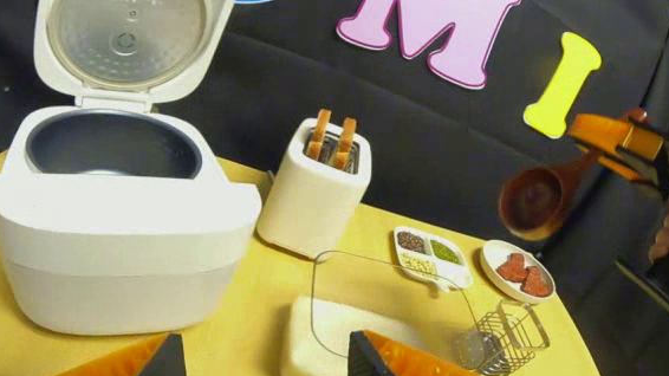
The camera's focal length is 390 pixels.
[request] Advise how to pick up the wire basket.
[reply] Grip its frame gently to avoid bending it.
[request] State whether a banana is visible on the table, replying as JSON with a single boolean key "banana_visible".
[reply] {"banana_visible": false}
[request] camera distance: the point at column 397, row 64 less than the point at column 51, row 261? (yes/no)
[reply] no
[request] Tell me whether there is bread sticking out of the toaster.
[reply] Yes, there is.
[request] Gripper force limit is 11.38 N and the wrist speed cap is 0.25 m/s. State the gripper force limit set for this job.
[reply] The gripper force limit is 11.38 N.
